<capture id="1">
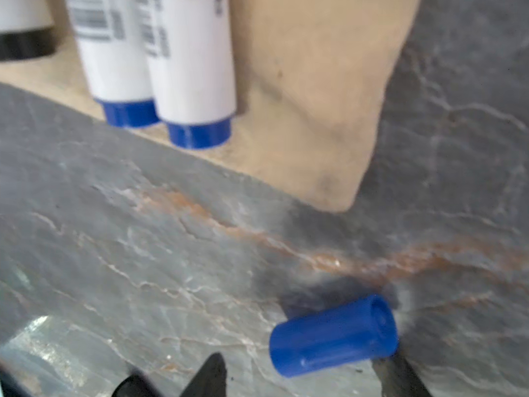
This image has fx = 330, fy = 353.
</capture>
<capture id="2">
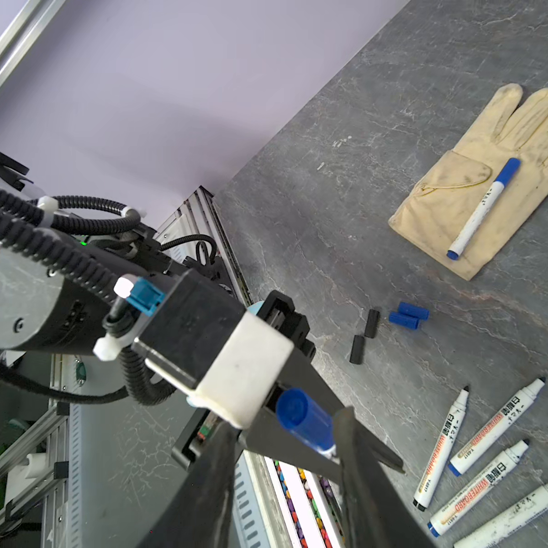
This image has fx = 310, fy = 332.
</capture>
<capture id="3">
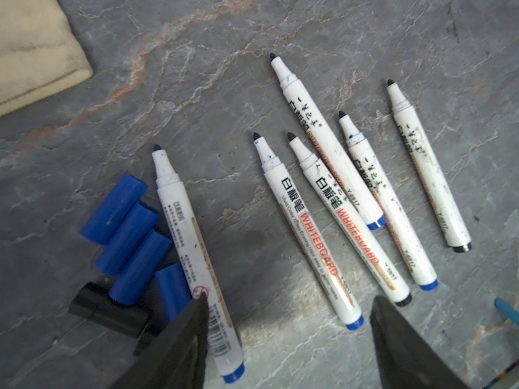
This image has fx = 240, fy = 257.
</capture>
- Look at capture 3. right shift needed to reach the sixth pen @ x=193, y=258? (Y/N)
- N
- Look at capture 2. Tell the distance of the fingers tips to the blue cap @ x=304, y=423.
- around 32 millimeters
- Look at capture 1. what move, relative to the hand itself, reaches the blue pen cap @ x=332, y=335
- right: 8 millimeters / up: 18 millimeters / back: 4 millimeters
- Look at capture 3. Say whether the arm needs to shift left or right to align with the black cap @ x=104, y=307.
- left
